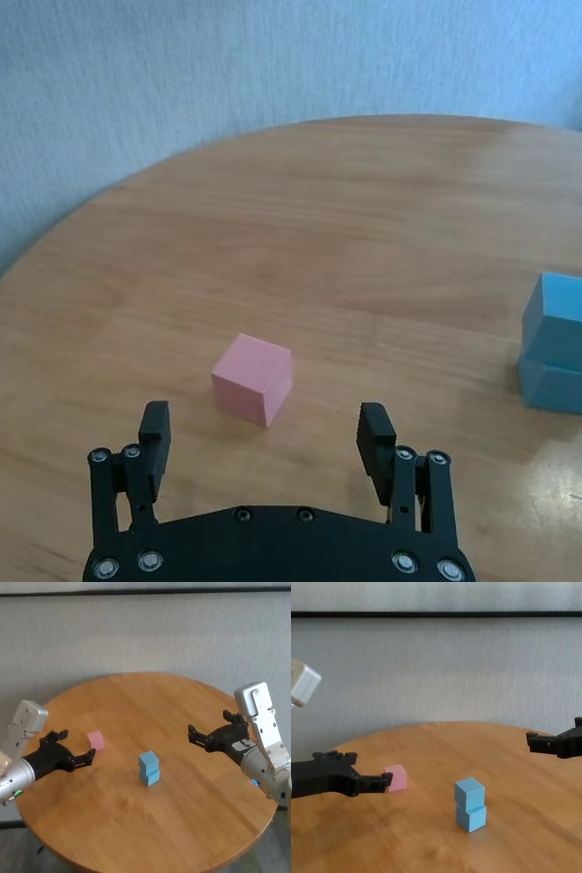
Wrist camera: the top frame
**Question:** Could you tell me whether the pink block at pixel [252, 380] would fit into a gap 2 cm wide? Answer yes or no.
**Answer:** No.

